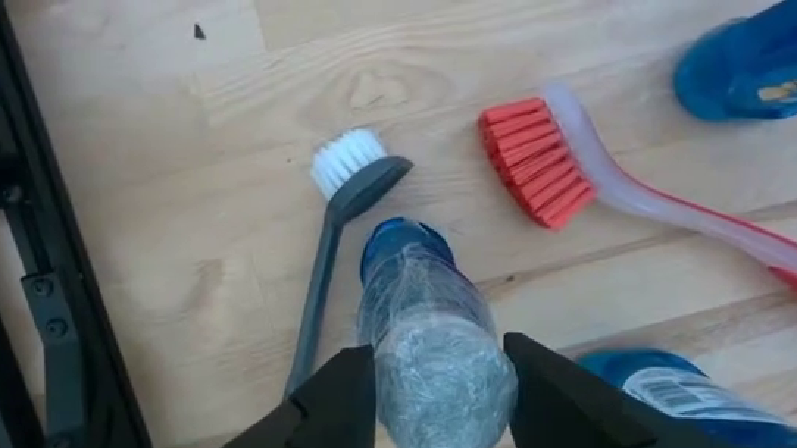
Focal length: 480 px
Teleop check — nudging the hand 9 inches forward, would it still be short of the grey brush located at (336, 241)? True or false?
False.

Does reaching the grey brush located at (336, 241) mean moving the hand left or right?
Left.

